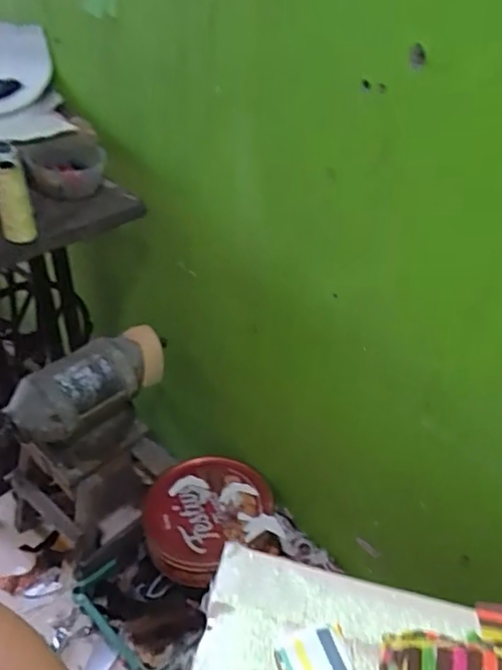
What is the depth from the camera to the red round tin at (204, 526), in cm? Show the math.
Opposite edges: (247, 464), (156, 567)
Physical size parallel to the image plane ≈ 28.5 cm
Apparent size = √((247 - 156)² + (567 - 464)²) = 137 px
Focal length ≈ 610 px
Depth = focal length × physical size / apparent size = 610 × 28.5 / 137 = 126.9 cm
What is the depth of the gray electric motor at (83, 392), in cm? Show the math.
Opposite edges: (10, 426), (162, 342)
Physical size parallel to the image plane ≈ 30.6 cm
Apparent size = √((162 - 10)² + (426 - 342)²) = 174 px
Depth = focal length × physical size / apparent size = 610 × 30.6 / 174 = 107.3 cm
